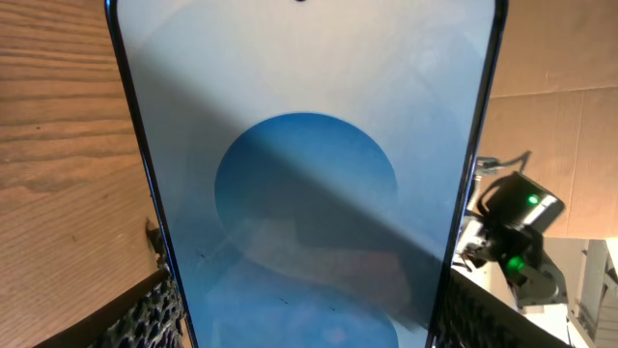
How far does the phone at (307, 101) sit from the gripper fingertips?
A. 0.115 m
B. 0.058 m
B
